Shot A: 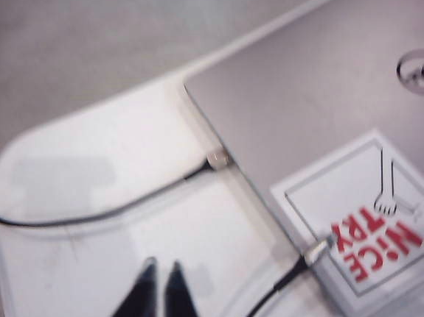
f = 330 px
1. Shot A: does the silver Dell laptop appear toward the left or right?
right
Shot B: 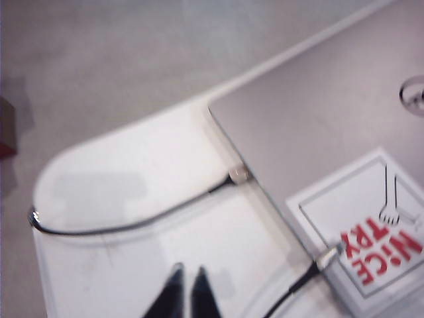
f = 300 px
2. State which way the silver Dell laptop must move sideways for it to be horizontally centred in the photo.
left
